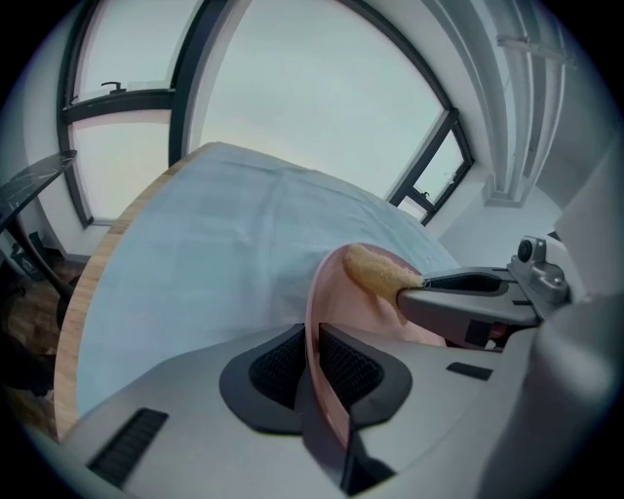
Which object lies further away from the lens, point (203, 201) or point (272, 297)?
Point (203, 201).

Which object lies further away from the lens, point (389, 153) or point (192, 316)?
Point (389, 153).

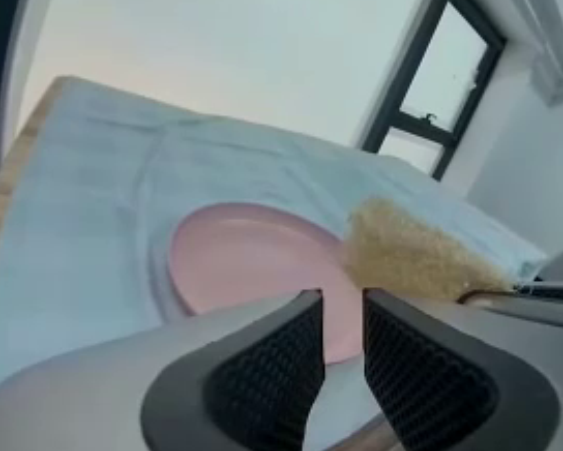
Which object lies further away from the lens, point (514, 1) or point (504, 98)?
Point (504, 98).

Which object lies further away from the lens, point (234, 139) or point (468, 170)?
Point (468, 170).

